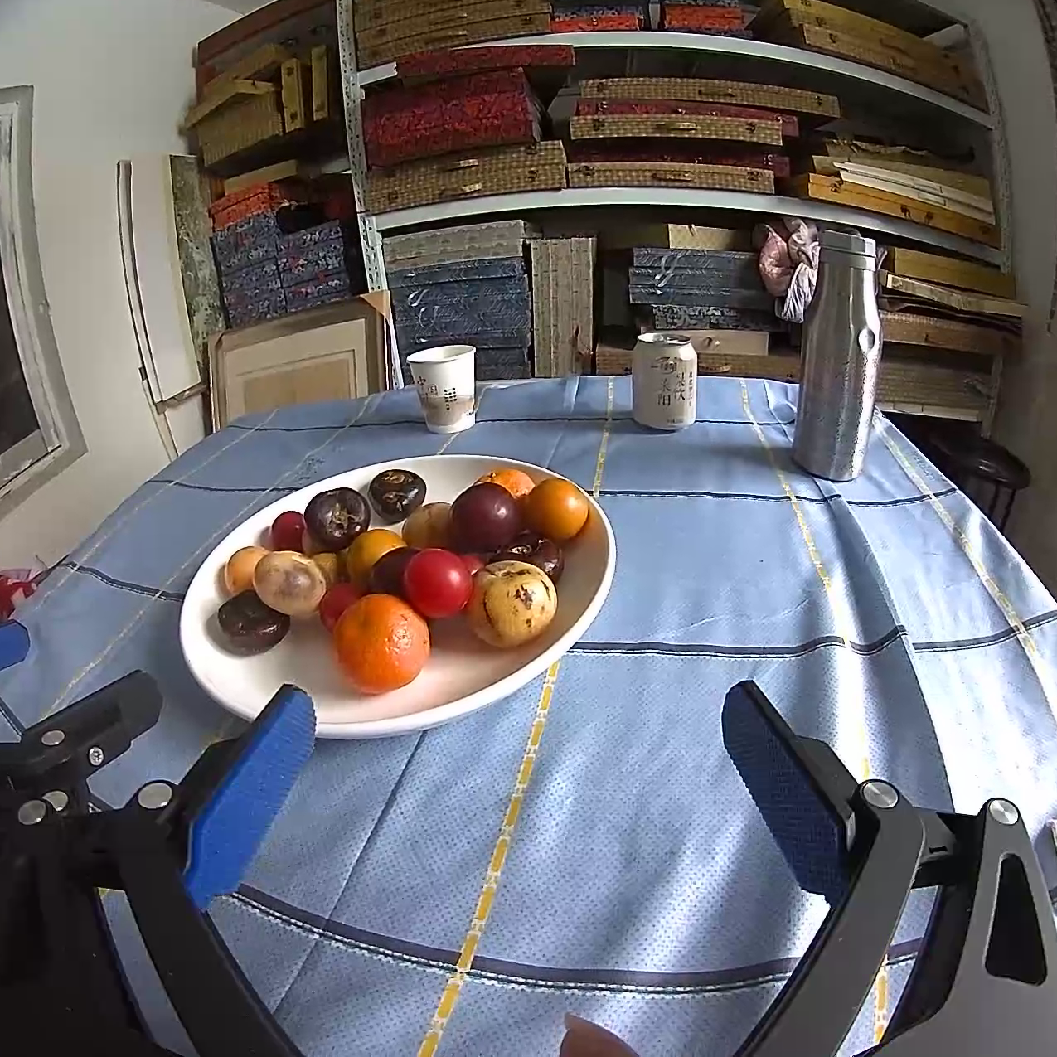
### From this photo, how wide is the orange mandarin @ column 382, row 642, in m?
0.043 m

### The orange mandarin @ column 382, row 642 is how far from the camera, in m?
0.211 m

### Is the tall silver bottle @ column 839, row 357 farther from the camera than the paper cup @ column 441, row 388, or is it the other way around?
The paper cup

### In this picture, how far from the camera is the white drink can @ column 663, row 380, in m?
0.450 m

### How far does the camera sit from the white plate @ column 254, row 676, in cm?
23.5 cm

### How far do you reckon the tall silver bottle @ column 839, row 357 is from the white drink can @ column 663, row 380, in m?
0.169 m

